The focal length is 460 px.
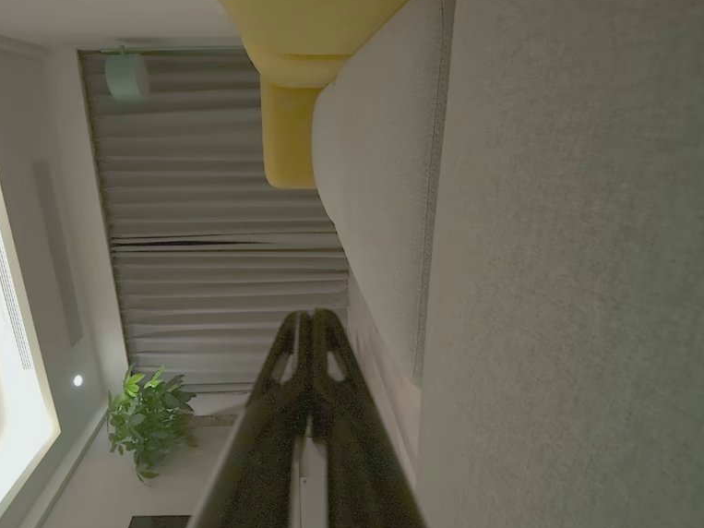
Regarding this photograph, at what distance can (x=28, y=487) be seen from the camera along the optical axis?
269.7 centimetres

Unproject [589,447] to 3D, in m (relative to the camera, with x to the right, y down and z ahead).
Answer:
(0.095, 0.074, 0.187)

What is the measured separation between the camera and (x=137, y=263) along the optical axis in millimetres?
3788

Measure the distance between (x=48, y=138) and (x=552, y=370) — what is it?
3966 millimetres

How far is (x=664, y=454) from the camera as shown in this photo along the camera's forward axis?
15.3 cm

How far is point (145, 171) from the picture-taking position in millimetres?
3579

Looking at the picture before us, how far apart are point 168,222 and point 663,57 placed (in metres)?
3.93

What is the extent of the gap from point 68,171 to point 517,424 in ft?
13.24

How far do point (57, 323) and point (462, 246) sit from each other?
3.79 meters

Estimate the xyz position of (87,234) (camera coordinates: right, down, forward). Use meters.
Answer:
(-2.195, -0.246, 3.583)

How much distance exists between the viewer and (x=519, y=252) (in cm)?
24.5

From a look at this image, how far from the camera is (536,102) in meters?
0.23

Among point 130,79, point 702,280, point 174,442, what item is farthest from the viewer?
point 174,442

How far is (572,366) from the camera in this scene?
19.8 cm

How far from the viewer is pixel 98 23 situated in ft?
7.81

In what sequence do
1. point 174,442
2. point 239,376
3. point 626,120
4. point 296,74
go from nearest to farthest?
point 626,120, point 296,74, point 174,442, point 239,376

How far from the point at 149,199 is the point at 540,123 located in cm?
387.3

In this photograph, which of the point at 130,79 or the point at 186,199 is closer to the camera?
the point at 130,79

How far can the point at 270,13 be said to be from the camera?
90.5 centimetres

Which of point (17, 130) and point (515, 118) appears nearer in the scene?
point (515, 118)

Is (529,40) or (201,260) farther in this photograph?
(201,260)

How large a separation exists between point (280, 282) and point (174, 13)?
2.26 metres

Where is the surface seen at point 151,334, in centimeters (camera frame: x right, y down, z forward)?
(-183.6, 64.7, 398.6)
